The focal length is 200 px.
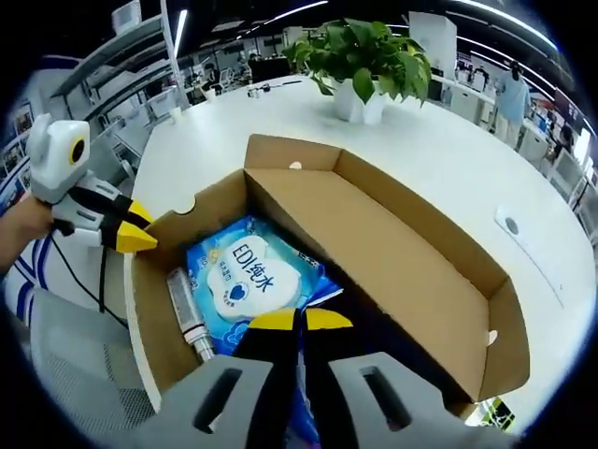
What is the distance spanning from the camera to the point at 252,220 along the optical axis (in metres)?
0.21

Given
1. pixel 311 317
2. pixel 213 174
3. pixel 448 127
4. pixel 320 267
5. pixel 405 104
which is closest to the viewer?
pixel 311 317

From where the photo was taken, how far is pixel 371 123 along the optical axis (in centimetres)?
46.4

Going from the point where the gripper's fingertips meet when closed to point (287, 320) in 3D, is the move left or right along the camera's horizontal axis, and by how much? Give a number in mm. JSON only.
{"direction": "left", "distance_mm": 18}

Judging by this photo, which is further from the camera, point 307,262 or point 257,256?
point 257,256

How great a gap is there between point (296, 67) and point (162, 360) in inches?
24.05

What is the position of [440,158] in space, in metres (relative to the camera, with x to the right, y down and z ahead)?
(0.308, -0.136, 0.337)

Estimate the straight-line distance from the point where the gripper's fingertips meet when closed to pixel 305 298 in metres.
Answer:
0.008

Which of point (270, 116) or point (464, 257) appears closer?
point (464, 257)

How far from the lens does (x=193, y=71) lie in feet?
12.67

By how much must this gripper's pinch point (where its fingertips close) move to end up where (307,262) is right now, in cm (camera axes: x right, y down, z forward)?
(-0.6, -2.4, 1.7)

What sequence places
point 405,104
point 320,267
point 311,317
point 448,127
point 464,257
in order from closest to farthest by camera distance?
point 311,317, point 320,267, point 464,257, point 448,127, point 405,104

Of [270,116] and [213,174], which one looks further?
[270,116]

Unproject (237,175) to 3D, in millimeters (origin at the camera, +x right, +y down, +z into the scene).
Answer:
(-67, -49, 201)

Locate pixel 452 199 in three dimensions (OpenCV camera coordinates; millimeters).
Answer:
(257, -35, 258)

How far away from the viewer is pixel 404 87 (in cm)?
33.6

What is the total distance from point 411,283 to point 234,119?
2.360ft

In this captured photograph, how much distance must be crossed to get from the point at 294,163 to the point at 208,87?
17.884 feet

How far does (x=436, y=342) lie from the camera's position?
0.08 meters

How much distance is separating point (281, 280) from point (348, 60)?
17.04 inches

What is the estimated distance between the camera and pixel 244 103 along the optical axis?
77.4cm

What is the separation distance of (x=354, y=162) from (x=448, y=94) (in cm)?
481.8

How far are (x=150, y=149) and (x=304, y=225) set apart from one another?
0.87 meters

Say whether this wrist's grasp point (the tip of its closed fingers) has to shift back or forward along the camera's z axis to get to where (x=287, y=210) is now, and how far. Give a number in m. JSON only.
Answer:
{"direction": "forward", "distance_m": 0.026}

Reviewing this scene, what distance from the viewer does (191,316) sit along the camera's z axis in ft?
0.51

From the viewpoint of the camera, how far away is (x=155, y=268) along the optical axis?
0.572ft

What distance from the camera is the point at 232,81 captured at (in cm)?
439.5
